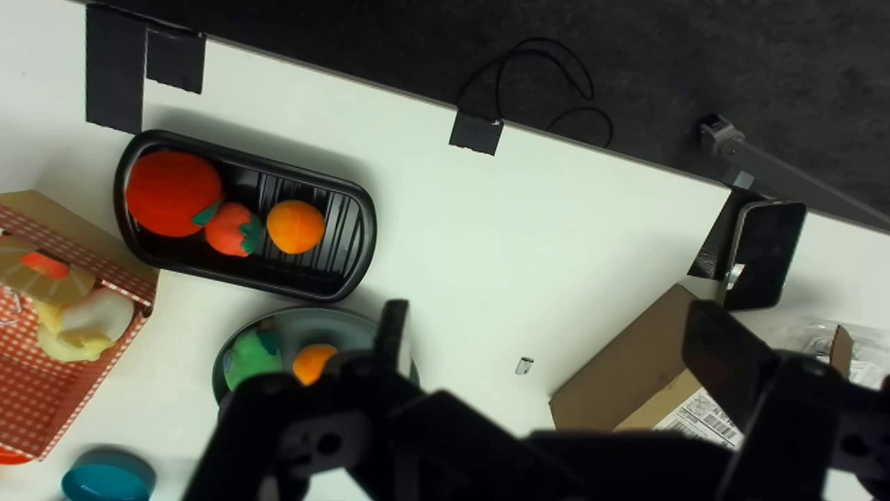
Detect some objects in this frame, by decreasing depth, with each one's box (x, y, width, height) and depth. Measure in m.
1. clear plastic bag: [766, 317, 124, 72]; 0.689 m
2. gray round bowl: [211, 306, 208, 98]; 0.624 m
3. red checkered box: [0, 191, 157, 268]; 0.607 m
4. brown cardboard box: [550, 285, 302, 146]; 0.602 m
5. black smartphone: [720, 201, 87, 110]; 0.595 m
6. black baking pan: [114, 130, 262, 172]; 0.590 m
7. orange toy fruit: [266, 200, 59, 54]; 0.523 m
8. orange toy fruit: [204, 202, 60, 55]; 0.515 m
9. orange toy fruit: [125, 151, 97, 86]; 0.467 m
10. yellow toy food: [35, 288, 100, 74]; 0.461 m

